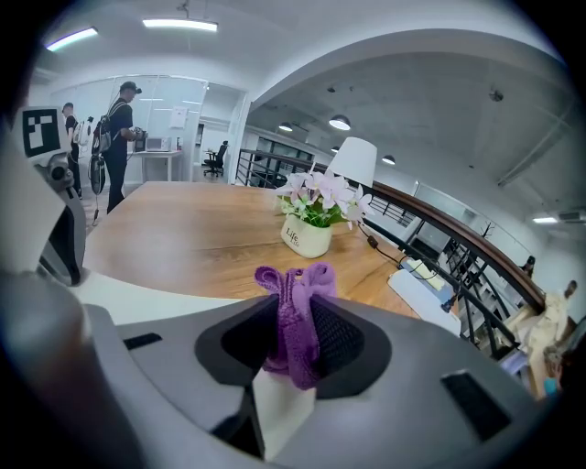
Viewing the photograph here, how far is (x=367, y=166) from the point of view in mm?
515

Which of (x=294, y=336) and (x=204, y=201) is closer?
(x=294, y=336)

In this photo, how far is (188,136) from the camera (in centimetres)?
234.2

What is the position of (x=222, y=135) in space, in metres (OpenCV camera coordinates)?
(-2.564, -3.352, 4.086)

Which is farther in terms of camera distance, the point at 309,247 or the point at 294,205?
the point at 309,247

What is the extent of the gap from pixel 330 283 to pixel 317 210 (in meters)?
0.184

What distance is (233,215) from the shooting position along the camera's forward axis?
0.406m

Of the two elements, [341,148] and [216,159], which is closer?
[341,148]

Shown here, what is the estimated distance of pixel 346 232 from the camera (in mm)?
538

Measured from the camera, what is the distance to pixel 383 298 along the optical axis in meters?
0.258

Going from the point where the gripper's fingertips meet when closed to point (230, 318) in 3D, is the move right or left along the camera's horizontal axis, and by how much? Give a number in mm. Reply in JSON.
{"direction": "left", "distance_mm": 29}

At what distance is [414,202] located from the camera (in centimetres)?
56.7

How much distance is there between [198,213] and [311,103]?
17.325 feet

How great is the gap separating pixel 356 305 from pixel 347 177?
1.850 ft

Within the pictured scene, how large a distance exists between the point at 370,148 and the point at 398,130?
493.9 cm

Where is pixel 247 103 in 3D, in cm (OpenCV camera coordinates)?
(-114.8, -304.9, 261.0)

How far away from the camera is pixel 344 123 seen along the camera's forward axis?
2745mm

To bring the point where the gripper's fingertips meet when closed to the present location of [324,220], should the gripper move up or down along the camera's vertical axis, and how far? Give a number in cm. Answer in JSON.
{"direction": "up", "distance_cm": 7.2}

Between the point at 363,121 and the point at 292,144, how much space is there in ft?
10.257

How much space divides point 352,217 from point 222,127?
5.763 meters

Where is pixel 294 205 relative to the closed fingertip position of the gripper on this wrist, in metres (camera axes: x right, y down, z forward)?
(0.006, -0.097, 0.153)

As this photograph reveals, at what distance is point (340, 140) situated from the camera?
547.2 centimetres

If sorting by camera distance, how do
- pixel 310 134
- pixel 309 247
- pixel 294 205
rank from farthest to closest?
pixel 310 134
pixel 309 247
pixel 294 205

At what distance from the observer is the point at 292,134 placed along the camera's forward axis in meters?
5.448

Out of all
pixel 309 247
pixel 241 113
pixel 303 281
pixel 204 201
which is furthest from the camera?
pixel 241 113

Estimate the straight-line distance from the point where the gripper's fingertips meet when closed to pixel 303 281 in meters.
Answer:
0.017

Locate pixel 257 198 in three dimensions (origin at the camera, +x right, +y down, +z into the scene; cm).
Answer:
(-16.8, -13.9, 61.1)
